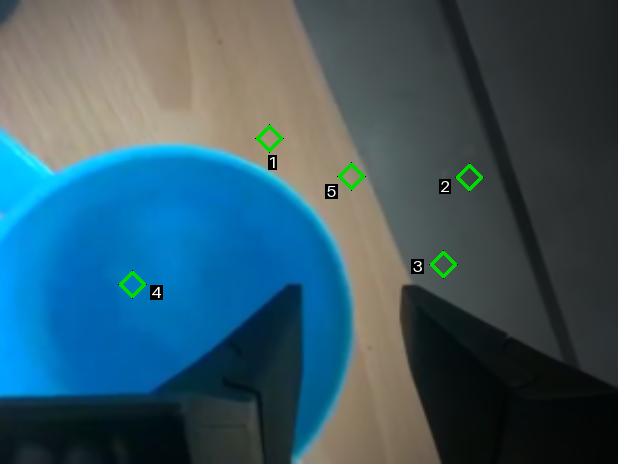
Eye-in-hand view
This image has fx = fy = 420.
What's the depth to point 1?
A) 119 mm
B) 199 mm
B) 199 mm
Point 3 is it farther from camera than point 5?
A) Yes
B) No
A) Yes
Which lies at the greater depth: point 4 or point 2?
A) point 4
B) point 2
B) point 2
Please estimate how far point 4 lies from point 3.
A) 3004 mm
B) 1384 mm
B) 1384 mm
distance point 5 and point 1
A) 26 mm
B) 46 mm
B) 46 mm
